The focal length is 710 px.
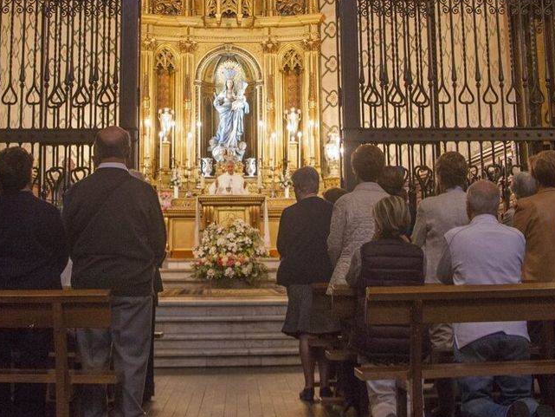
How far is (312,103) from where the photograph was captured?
1378cm

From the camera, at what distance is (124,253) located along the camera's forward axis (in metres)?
3.27

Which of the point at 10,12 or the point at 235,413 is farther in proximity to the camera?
the point at 10,12

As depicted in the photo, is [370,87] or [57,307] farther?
[370,87]

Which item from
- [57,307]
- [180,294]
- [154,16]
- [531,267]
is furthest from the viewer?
[154,16]

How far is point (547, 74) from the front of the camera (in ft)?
24.3

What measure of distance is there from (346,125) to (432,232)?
115 inches

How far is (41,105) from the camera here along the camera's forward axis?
21.2 ft

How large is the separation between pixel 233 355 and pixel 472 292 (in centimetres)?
333

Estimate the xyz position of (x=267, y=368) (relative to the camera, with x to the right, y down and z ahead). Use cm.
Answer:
(-9, 127, 577)

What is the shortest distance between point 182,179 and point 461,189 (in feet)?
31.4

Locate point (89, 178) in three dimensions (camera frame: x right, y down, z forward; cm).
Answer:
(-89, -14, 333)

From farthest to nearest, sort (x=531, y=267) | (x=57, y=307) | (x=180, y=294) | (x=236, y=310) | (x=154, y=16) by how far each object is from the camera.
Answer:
(x=154, y=16), (x=180, y=294), (x=236, y=310), (x=531, y=267), (x=57, y=307)

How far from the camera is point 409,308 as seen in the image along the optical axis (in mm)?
2935

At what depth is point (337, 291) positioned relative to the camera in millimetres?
3640

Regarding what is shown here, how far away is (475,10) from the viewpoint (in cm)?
709

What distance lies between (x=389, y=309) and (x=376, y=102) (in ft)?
14.4

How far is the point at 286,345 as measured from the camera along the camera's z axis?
608cm

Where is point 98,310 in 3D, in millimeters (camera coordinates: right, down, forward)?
(-734, 418, 2895)

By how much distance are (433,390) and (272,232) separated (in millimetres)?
8305

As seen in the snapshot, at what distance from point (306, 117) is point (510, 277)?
10.6 metres

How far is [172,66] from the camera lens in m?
14.1

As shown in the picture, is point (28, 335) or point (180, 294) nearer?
point (28, 335)
